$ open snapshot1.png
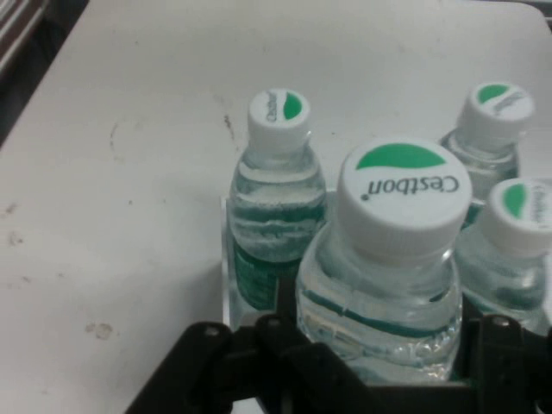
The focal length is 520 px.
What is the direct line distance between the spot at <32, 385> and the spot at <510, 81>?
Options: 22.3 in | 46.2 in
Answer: 22.3 in
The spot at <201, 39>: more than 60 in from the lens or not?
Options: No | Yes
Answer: No
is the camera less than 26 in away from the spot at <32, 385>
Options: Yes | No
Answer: Yes
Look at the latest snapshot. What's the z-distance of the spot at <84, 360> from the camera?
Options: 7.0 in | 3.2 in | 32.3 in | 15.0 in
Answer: 15.0 in
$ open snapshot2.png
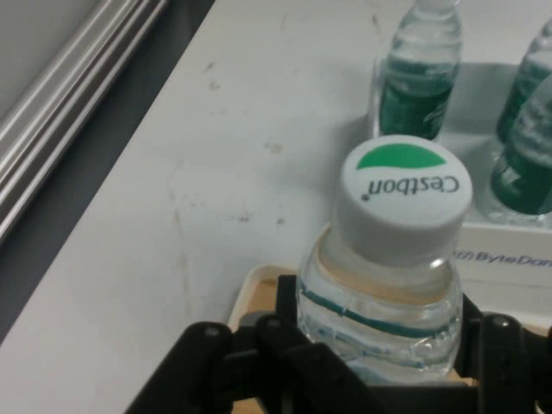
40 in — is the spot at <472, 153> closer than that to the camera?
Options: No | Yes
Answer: Yes
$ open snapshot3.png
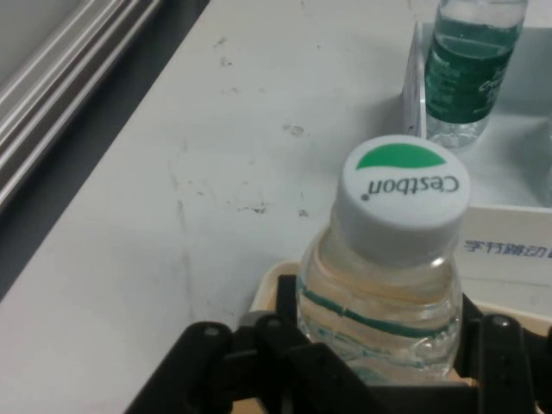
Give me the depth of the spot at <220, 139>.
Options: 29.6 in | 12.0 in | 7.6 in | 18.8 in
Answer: 18.8 in
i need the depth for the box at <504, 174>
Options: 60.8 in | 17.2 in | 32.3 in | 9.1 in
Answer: 17.2 in
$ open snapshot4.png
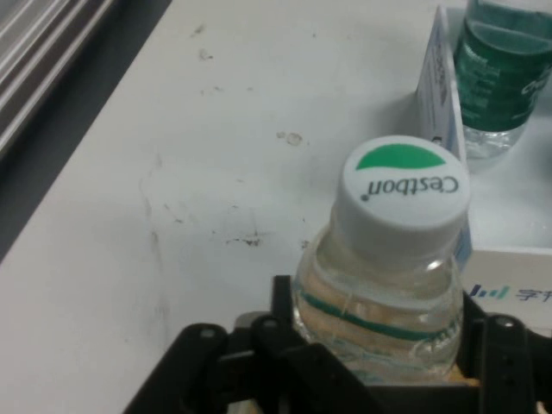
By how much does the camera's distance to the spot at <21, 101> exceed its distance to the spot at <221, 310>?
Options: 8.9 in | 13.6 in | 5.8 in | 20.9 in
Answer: 8.9 in
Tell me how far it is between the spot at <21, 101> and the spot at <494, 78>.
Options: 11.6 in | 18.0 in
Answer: 18.0 in
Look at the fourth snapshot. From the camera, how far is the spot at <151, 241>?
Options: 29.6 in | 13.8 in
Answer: 13.8 in
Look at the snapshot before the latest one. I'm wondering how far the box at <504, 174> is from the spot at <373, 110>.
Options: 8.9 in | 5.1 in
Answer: 5.1 in
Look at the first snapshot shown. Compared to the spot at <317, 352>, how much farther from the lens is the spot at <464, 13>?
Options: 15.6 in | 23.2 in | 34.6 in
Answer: 23.2 in
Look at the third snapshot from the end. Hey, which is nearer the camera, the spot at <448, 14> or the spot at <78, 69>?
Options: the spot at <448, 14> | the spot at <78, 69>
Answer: the spot at <448, 14>
